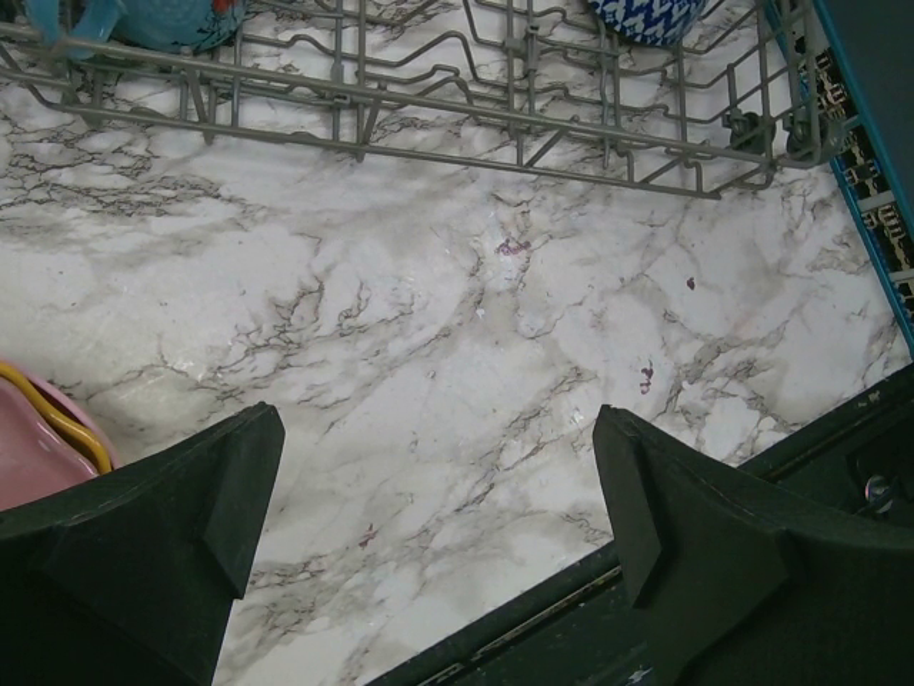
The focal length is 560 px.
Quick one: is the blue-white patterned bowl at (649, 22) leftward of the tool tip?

No

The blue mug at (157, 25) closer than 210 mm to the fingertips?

No

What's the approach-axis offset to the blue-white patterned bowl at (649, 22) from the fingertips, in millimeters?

354

